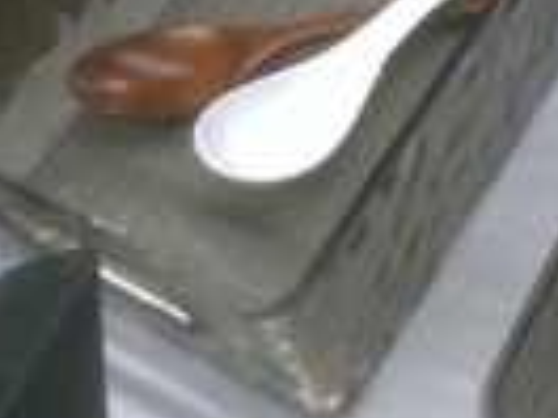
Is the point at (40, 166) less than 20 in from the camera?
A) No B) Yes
B
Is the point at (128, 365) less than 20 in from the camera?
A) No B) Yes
B
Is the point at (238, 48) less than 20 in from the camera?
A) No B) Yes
B
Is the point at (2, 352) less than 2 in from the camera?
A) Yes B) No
B
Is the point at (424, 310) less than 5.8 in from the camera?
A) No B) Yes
A
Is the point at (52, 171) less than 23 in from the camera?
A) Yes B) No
A
